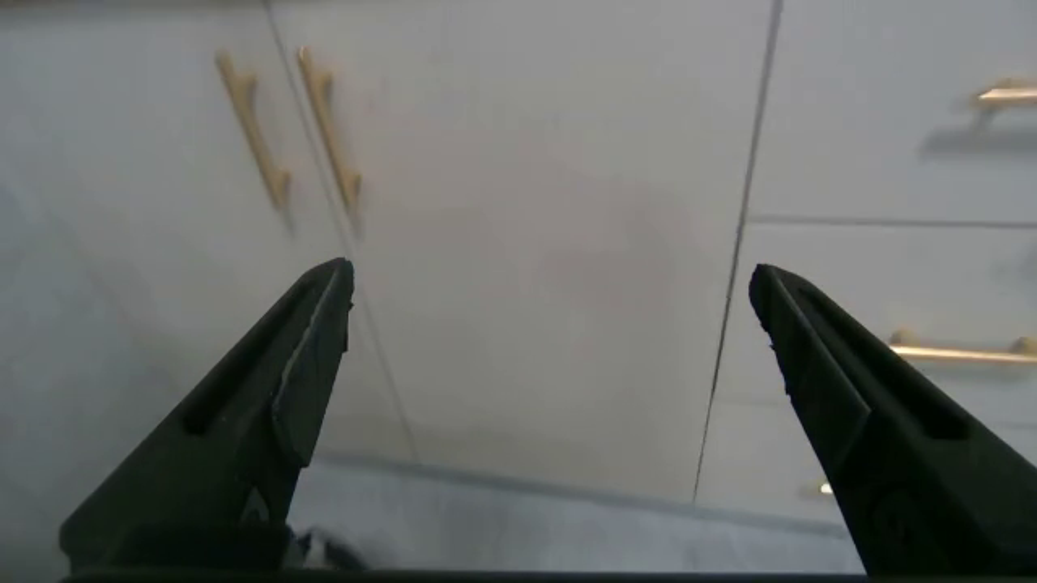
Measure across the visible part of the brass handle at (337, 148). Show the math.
True size ≈ 14.7 cm
Opposite edges: (309, 47), (355, 209)
Size in the image = √((355 − 309)² + (209 − 47)²) = 168 px
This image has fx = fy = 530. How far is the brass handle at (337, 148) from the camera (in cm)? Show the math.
Distance = focal length × true size ÷ size in the image = 530 × 14.7 ÷ 168 = 46.4 cm
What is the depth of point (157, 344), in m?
0.756
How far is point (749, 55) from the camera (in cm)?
36.6
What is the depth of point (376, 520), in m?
0.838
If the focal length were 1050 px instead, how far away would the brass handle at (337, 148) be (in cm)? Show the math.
Distance = focal length × true size ÷ size in the image = 1050 × 14.7 ÷ 168 = 91.9 cm
